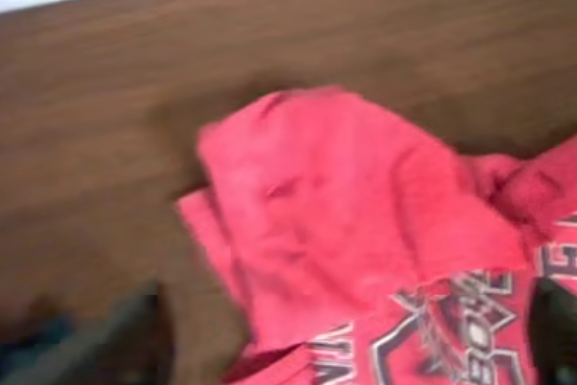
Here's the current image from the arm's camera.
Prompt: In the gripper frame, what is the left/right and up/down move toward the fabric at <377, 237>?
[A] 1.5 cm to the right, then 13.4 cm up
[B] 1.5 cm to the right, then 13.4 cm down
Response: B

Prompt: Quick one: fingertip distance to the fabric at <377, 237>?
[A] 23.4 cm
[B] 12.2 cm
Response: A

